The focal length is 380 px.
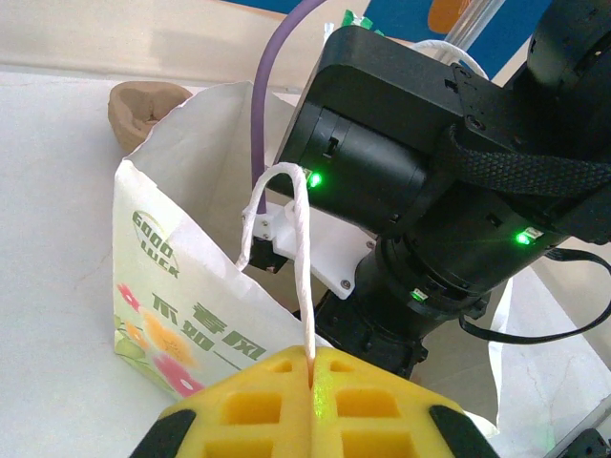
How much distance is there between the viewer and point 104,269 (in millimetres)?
399

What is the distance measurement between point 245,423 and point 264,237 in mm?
152

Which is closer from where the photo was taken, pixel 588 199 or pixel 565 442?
pixel 588 199

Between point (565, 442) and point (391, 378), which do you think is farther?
point (565, 442)

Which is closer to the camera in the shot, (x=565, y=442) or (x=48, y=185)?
(x=48, y=185)

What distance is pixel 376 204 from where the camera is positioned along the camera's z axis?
0.14 meters

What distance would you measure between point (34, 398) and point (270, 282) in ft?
0.73

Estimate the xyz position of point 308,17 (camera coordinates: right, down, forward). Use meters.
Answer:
(0.005, -0.377, 0.667)

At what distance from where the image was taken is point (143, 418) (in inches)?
13.21

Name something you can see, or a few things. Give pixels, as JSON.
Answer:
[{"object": "white string handle", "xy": [301, 248]}]

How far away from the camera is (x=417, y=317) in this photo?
0.19 m

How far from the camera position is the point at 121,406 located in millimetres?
334

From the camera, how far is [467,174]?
0.407ft

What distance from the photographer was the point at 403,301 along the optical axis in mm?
186

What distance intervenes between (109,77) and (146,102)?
163 mm

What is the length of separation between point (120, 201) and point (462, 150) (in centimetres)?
14.8

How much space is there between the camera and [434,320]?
19.0 centimetres

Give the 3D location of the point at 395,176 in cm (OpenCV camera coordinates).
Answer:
(3.3, -1.9, 13.7)
